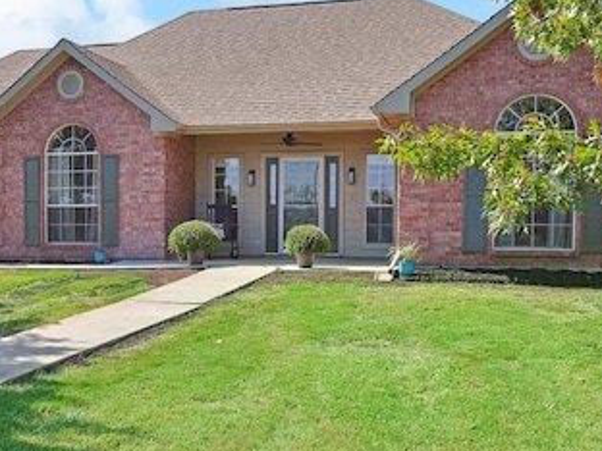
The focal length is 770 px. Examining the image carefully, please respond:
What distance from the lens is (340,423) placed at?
6.00 metres

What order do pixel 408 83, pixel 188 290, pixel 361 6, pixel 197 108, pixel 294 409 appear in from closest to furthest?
pixel 294 409
pixel 188 290
pixel 408 83
pixel 197 108
pixel 361 6

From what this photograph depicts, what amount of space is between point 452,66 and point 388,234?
14.4 feet

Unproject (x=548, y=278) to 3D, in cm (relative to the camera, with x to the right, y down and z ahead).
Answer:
(415, 87, 1364)

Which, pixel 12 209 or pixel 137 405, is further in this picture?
pixel 12 209

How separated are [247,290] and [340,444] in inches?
262

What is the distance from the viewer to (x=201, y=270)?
14.6 metres

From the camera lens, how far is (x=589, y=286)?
1323 cm

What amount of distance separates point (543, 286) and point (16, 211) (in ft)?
37.9

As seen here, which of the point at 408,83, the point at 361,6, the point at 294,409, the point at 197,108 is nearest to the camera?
the point at 294,409

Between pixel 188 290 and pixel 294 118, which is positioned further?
pixel 294 118

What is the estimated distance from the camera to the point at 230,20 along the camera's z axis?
21.7 metres

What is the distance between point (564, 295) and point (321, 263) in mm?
5452

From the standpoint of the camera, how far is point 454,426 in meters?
5.99

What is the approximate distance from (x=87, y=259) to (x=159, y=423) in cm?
1187

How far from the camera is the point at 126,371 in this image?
24.1 ft

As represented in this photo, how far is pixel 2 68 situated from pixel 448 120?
549 inches

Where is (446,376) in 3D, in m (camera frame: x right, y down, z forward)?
(1.29, 1.35, 7.25)

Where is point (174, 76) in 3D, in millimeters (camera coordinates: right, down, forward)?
(-3224, -3810, 19278)

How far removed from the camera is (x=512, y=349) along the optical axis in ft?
27.2

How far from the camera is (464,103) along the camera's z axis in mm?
14590

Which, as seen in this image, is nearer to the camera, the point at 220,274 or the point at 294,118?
the point at 220,274

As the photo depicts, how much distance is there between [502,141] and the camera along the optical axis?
400 cm
